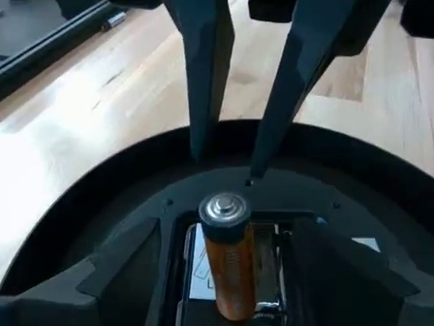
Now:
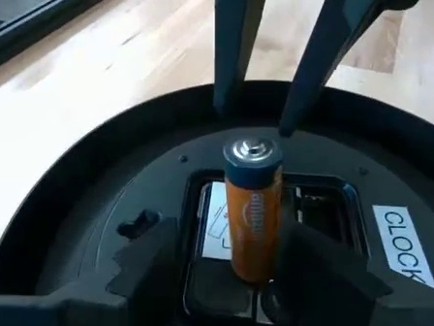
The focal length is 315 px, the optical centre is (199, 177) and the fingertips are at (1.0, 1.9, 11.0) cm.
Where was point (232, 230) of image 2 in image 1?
[216, 276]
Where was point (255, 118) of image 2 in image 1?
[235, 154]
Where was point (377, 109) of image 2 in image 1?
[346, 142]
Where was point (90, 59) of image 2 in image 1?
[76, 100]
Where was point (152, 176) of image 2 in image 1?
[140, 220]
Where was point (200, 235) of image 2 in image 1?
[186, 276]
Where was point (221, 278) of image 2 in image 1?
[210, 319]
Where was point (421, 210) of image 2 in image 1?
[388, 240]
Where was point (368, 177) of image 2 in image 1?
[340, 210]
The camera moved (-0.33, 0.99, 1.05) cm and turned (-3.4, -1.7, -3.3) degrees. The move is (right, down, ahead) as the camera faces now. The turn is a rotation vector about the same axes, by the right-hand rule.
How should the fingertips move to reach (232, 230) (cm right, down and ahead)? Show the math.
Same point in image 1: (216, 276)
Lens distortion: small
Without the rotation = (216, 276) rotated by (3.4, 1.7, 3.3) degrees = (220, 257)
Parallax in y = 257 − 230 = 27 px
Pixels from centre = 257 − 177 = 80 px
Depth = (focal length × move down − pixels from centre × move ahead) ÷ parallax = (315 × 0.99 − 80 × 1.05) ÷ 27 = (311.85 − 84) ÷ 27 = 227.85 ÷ 27 = 8.4 cm
Right of the camera = (x − centre x) × depth ÷ focal length = (232 − 199) × 8.4 ÷ 315 = 0.9 cm
Down from the camera = (y − centre y) × depth ÷ focal length = (230 − 177) × 8.4 ÷ 315 = 1.4 cm
Offset = (right, down, depth) − fingertips = (0.9, 1.4, 8.4) − (1.0, 1.9, 11.0) = (-0.1, -0.5, -2.6) cm
Would closing now pinch that exact spot? maybe
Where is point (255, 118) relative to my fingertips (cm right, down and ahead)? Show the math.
Same point in image 1: (235, 154)
Lens distortion: small
Without the rotation = (235, 154) rotated by (3.4, 1.7, 3.3) degrees = (247, 137)
Parallax in y = 137 − 118 = 19 px
Pixels from centre = 137 − 177 = -40 px
Depth = (focal length × move down − pixels from centre × move ahead) ÷ parallax = (315 × 0.99 − (-40) × 1.05) ÷ 19 = (311.85 − (-42)) ÷ 19 = 353.85 ÷ 19 = 18.6 cm
Right of the camera = (x − centre x) × depth ÷ focal length = (255 − 199) × 18.6 ÷ 315 = 3.3 cm
Down from the camera = (y − centre y) × depth ÷ focal length = (118 − 177) × 18.6 ÷ 315 = -3.5 cm
Offset = (right, down, depth) − fingertips = (3.3, -3.5, 18.6) − (1.0, 1.9, 11.0) = (2.3, -5.4, 7.6) cm
Would closing now pinch that exact spot? no
